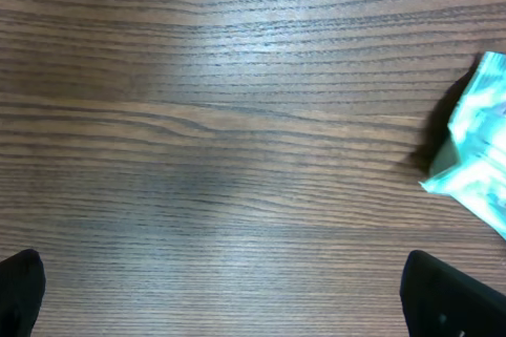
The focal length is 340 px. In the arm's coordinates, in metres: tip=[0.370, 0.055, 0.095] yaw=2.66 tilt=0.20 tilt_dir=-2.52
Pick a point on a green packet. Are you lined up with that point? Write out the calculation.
Green packet: at (489, 170)
Going straight down, the gripper lands at: (198, 157)
Error right in the image ≈ 0.178 m
Error up in the image ≈ -0.008 m
Image right, in the arm's axes = (cos(yaw), sin(yaw)) = (cos(2.66), sin(2.66)) = (-0.886, 0.463)
Image up, in the arm's axes = (-sin(yaw), cos(yaw)) = (-0.463, -0.886)
Move = error right × image right + error up × image up = 0.178 × (-0.886, 0.463) + (-0.008) × (-0.463, -0.886) = (-0.154, 0.090) m
New position = tip + move = (0.370, 0.055) + (-0.154, 0.090) = (0.216, 0.145) m
Distance to move = √((-0.154)² + 0.090²) = 0.178 m
Lined up (within 0.02 m)? 0.178 ≥ 0.02, so no
